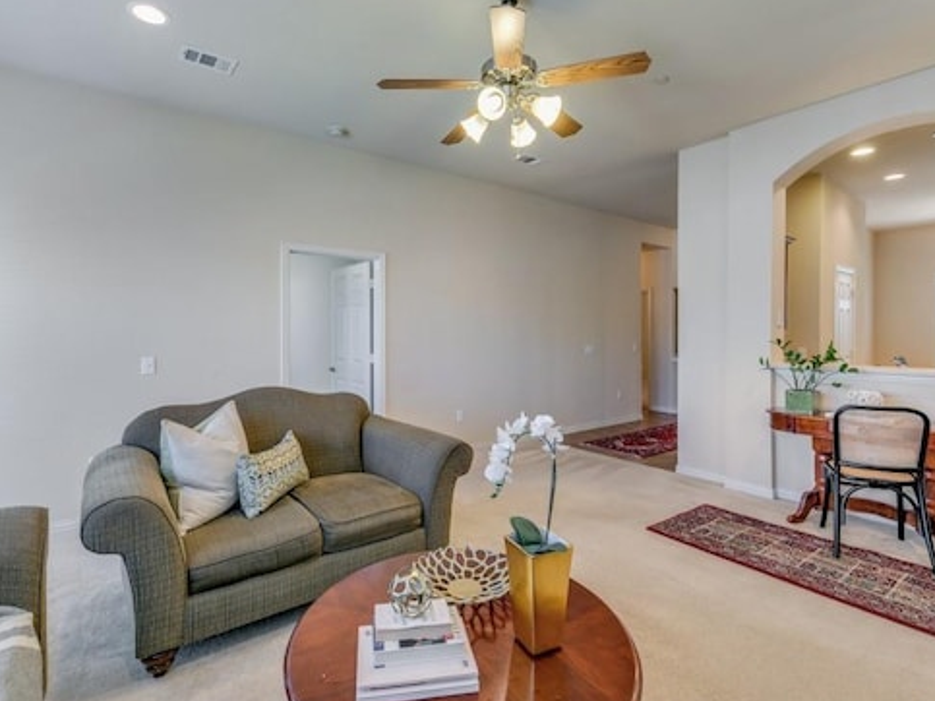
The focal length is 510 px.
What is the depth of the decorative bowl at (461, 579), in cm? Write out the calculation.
Endpoints: (412, 567), (508, 567)
Real size ≈ 33.3 cm
Size in pixels = 508 − 412 = 96 px
Distance from the camera = focal length × real size / size in pixels = 510 × 33.3 / 96 = 176.9 cm
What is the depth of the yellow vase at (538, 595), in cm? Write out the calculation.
Endpoints: (540, 552), (532, 656)
Real size ≈ 27.8 cm
Size in pixels = √((540 − 532)² + (656 − 552)²) = 104 px
Distance from the camera = focal length × real size / size in pixels = 510 × 27.8 / 104 = 136.3 cm
